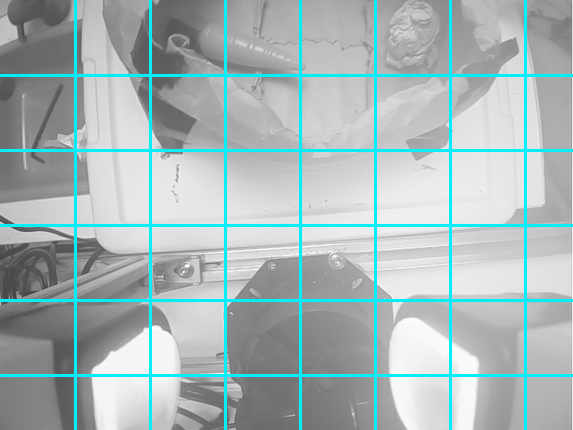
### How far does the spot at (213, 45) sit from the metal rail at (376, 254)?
24.0 centimeters

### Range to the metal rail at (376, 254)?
28.3 centimeters

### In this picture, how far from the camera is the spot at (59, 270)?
30.8 centimeters

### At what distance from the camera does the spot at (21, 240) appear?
31.2 centimeters

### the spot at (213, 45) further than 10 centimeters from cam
yes

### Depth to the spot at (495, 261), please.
28.3 centimeters

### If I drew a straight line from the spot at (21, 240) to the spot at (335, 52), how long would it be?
38.8 centimeters

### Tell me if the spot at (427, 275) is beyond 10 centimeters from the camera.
yes

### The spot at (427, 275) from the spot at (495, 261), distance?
7.3 centimeters

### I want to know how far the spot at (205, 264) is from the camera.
28.3 centimeters

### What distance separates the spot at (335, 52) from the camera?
26.7 centimeters

